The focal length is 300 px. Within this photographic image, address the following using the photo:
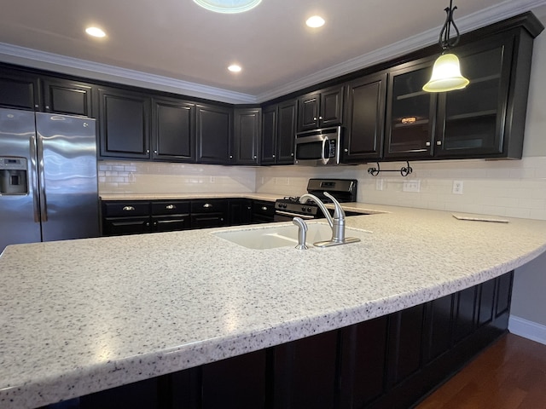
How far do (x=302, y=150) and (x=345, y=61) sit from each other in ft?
3.41

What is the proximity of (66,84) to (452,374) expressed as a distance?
13.5 feet

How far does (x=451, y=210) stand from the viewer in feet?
8.27

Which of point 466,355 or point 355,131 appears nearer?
point 466,355

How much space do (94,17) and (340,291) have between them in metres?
2.86

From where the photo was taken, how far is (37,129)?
273 cm

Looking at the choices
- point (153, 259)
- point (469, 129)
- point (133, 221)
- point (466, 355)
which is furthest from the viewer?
point (133, 221)

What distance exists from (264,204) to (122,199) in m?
1.59

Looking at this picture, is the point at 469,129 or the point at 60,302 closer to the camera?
the point at 60,302

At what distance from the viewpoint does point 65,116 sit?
288 cm

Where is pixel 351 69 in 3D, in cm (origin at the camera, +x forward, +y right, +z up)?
(320, 84, 146)

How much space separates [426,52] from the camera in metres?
2.33

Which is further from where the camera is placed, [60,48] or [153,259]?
[60,48]

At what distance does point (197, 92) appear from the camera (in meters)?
4.11

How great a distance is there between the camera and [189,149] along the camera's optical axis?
154 inches

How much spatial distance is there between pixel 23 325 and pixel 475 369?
226 cm

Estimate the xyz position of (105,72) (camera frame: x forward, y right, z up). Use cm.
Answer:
(342, -193, 153)

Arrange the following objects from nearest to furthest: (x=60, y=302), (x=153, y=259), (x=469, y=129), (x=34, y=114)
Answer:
1. (x=60, y=302)
2. (x=153, y=259)
3. (x=469, y=129)
4. (x=34, y=114)

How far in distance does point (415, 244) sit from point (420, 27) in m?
2.14

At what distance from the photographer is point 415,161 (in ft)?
8.98

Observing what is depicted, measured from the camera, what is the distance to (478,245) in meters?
1.15

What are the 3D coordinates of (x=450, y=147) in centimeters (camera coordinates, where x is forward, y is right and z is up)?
(225, 134, 43)

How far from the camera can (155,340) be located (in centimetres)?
45
